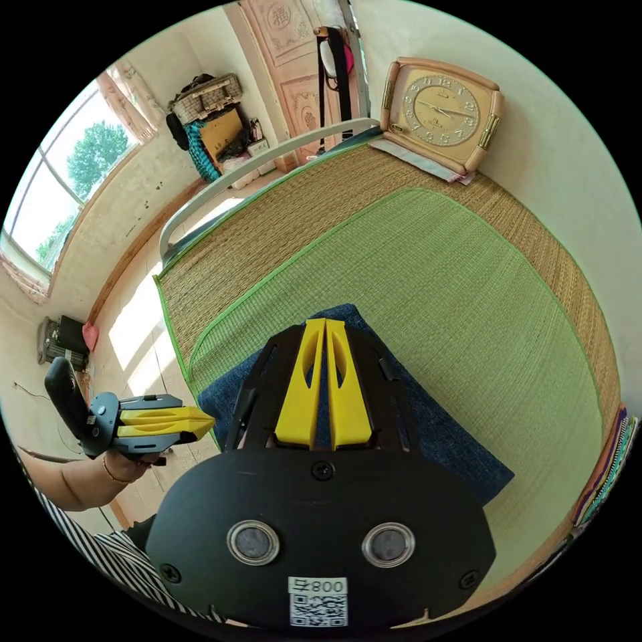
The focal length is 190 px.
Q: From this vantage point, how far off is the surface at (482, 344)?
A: 25.8 centimetres
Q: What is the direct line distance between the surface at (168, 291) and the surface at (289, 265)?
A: 35.0 centimetres
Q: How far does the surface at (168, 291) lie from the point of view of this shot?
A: 40.0 centimetres
